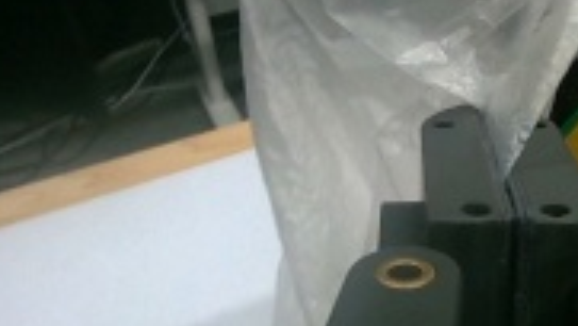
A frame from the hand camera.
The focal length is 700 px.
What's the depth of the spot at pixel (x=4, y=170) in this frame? 1779 mm
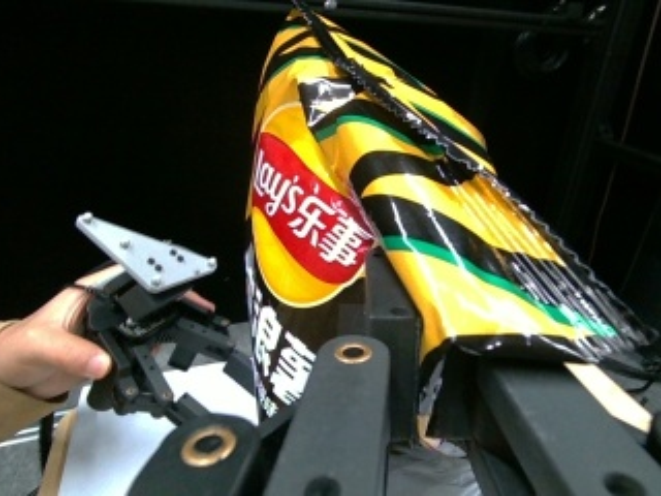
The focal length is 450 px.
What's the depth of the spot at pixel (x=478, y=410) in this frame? 73 mm
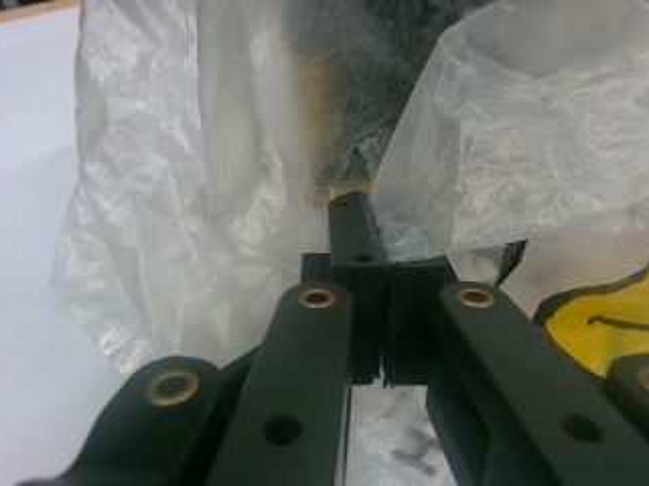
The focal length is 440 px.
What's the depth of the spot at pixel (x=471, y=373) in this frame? 64 mm
